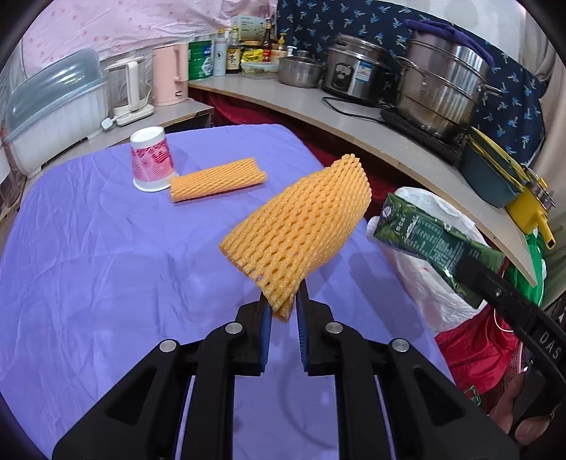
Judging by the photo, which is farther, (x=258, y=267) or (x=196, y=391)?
(x=258, y=267)

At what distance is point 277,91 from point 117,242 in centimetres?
65.2

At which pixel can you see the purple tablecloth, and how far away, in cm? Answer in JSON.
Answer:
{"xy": [106, 255], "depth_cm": 19.7}

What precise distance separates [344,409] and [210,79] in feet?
3.31

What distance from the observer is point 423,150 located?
19.32 inches

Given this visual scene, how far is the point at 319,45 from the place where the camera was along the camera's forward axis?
32.10 inches

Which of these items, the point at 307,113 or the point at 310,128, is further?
the point at 310,128

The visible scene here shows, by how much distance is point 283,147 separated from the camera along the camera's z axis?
1.357ft

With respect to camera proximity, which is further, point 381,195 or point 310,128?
point 310,128

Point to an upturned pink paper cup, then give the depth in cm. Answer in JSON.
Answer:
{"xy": [152, 159], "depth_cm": 24.7}

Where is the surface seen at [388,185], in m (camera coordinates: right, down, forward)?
(0.267, -0.113, 0.500)

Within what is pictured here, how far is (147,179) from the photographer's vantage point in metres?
0.27

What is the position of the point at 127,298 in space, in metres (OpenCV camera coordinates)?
(-0.161, 0.071, 0.173)

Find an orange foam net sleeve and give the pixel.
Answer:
(301, 230)

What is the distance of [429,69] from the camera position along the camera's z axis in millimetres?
360

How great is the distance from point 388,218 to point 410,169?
304mm

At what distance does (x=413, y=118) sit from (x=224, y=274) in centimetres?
63.5

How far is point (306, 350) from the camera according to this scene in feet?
0.23

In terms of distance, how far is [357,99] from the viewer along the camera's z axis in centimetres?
66.0

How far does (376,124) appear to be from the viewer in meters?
0.54
